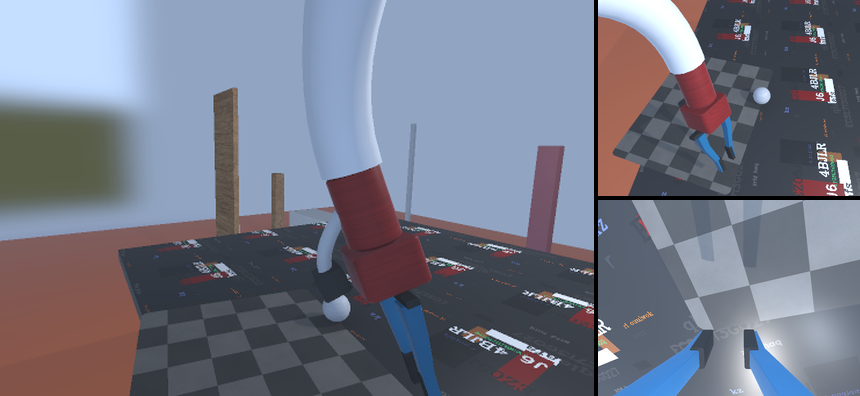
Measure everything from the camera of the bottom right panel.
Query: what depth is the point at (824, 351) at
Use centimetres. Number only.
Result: 16.1
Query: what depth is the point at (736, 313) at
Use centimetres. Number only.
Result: 15.6
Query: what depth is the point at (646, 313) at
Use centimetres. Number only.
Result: 17.8
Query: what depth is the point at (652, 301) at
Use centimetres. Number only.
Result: 16.8
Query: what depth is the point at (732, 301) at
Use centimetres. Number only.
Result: 15.0
